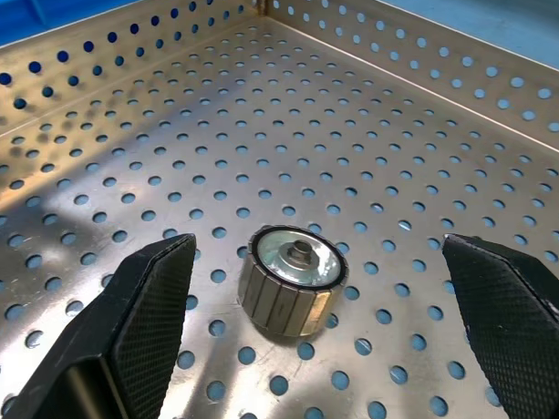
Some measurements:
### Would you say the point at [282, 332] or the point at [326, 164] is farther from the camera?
The point at [326, 164].

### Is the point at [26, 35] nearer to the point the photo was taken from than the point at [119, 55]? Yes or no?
Yes.

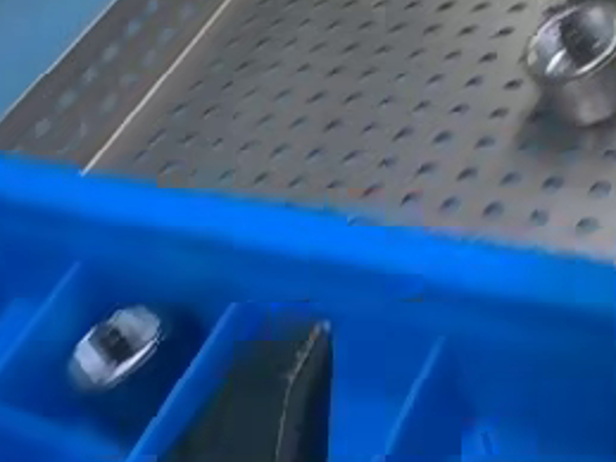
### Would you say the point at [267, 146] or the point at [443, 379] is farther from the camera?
The point at [267, 146].

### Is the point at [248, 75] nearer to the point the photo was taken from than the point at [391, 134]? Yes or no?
No.

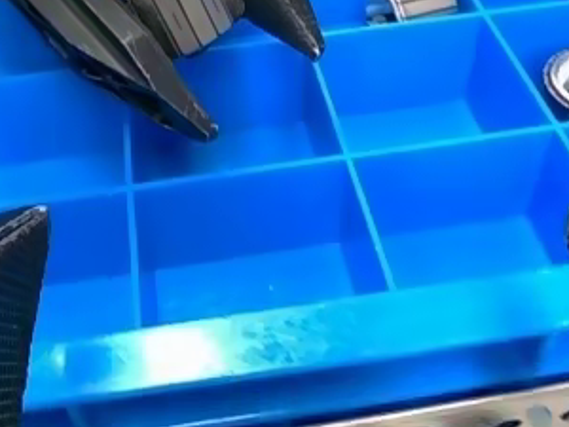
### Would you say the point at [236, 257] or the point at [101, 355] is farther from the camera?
The point at [236, 257].

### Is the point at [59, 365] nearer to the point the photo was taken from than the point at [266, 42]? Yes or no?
Yes.

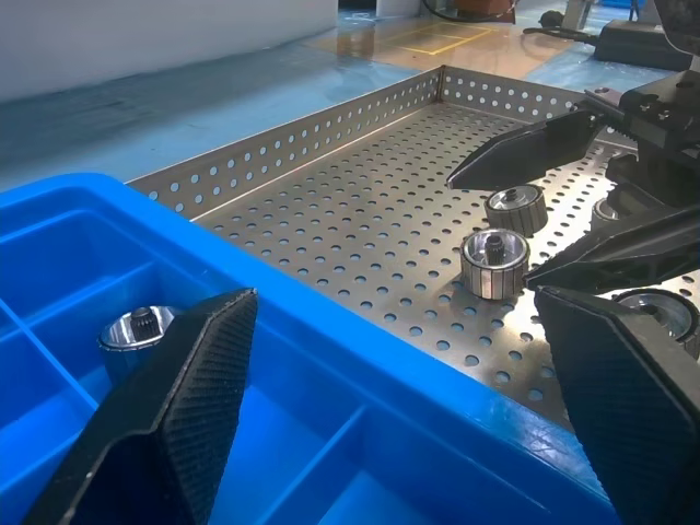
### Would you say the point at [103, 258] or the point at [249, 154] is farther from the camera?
The point at [249, 154].

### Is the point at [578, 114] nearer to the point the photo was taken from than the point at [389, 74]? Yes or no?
Yes.

